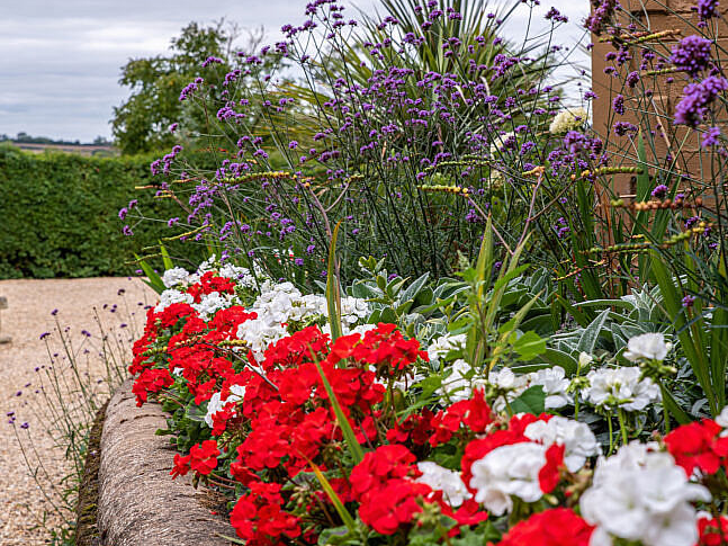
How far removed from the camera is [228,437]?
1.89 meters

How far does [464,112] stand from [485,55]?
2.59 metres

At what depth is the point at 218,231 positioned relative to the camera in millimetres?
3958

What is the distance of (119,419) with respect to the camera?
300 cm

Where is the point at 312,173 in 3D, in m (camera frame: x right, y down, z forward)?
(-0.28, -0.54, 4.36)

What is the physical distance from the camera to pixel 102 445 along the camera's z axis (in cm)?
295

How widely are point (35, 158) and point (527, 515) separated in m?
12.2

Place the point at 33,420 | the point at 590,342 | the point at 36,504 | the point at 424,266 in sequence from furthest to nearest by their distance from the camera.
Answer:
the point at 33,420, the point at 36,504, the point at 424,266, the point at 590,342

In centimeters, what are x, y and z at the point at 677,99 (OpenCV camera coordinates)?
(144, -79, 364)

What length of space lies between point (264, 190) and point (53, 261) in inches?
383

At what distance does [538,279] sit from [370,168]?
1209 millimetres

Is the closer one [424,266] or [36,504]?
[424,266]

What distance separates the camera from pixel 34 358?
6.72m

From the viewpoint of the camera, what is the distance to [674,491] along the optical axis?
716mm

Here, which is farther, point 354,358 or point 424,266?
point 424,266

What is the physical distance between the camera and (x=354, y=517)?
4.84ft

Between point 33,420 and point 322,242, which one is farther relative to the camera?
point 33,420

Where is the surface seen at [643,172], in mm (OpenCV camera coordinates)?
(735, -264, 2102)

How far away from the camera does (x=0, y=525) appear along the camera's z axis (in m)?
3.42

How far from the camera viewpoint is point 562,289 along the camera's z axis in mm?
2508

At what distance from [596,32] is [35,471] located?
3.34 metres

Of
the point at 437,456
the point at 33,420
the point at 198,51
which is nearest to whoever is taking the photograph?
the point at 437,456

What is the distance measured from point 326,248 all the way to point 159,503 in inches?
49.6
